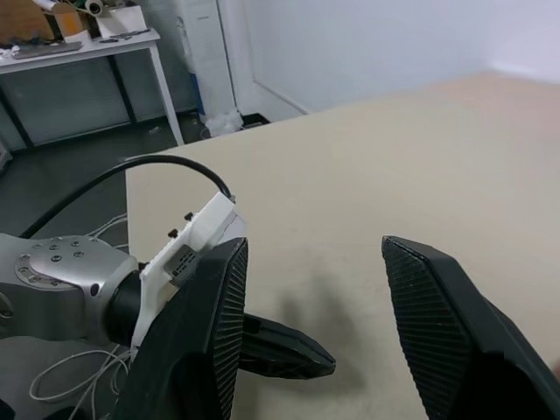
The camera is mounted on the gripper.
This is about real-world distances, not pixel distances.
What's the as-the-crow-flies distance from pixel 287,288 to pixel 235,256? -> about 9.0 inches
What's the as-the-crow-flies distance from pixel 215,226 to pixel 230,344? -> about 4.5 inches
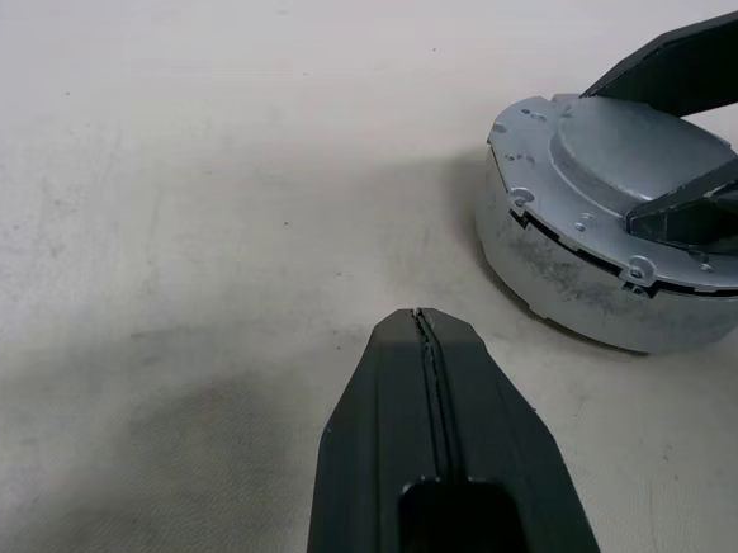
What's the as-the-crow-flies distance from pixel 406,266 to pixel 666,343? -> about 3.0 inches
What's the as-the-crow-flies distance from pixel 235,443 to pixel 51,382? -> about 1.8 inches
